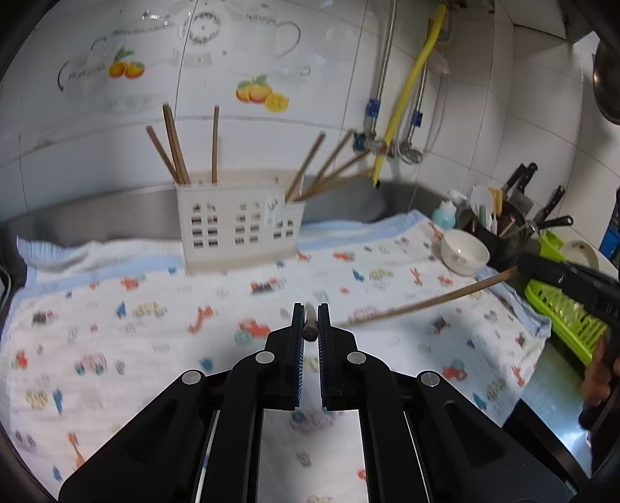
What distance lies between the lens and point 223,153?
0.371 meters

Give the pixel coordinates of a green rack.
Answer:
[562, 313]

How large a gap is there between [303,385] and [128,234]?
0.359 m

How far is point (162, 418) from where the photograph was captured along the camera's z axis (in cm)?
4.7

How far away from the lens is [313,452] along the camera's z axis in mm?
161

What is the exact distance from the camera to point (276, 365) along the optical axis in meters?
0.077

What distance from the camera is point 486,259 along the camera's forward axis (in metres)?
0.441

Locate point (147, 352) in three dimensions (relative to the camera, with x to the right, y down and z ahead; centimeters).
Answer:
(-18.7, 11.7, 20.6)

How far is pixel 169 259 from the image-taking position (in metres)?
0.343

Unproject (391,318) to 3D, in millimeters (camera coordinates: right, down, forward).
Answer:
(117, 101, 332)

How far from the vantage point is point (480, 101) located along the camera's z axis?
424 millimetres

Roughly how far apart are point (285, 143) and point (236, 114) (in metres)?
0.113

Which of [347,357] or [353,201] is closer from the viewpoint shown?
[347,357]

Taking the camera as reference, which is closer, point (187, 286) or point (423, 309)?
point (187, 286)

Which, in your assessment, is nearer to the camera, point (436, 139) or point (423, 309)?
point (423, 309)

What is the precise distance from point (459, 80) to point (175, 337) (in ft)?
2.769

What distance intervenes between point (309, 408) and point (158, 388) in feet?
0.517

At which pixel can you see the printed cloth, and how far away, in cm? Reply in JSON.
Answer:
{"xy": [136, 329], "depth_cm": 22.4}

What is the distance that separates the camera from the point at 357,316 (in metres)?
0.326
